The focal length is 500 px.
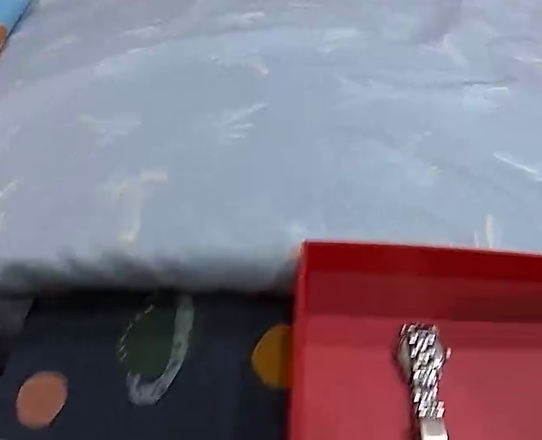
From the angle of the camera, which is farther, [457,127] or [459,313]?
[457,127]

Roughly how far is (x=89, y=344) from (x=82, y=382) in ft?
0.07

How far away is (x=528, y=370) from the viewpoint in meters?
0.20

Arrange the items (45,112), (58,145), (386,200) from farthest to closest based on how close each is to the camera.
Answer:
(45,112) > (58,145) > (386,200)

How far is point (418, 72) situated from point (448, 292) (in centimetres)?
20.2

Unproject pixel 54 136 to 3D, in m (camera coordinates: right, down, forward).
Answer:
(-0.139, -0.059, 0.298)

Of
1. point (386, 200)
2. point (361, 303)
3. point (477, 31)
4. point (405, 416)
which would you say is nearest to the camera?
point (405, 416)

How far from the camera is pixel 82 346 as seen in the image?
0.783 ft

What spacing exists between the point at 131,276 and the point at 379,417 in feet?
0.43

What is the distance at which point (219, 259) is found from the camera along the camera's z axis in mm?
227

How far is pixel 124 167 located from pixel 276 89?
11.6 centimetres

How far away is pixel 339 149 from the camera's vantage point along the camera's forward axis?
0.905 feet

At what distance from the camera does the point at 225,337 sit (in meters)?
0.23

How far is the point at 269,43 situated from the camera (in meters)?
0.39

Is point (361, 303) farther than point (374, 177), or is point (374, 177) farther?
point (374, 177)

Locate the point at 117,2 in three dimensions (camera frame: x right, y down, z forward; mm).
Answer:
(-178, -245, 503)

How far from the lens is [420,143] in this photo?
11.08 inches

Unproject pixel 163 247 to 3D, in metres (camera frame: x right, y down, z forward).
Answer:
(-0.050, 0.011, 0.229)

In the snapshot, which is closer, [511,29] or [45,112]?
[45,112]

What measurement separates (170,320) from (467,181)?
0.17 m

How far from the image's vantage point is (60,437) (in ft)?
0.66

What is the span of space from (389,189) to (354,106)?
83mm

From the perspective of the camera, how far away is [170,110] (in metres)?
0.31
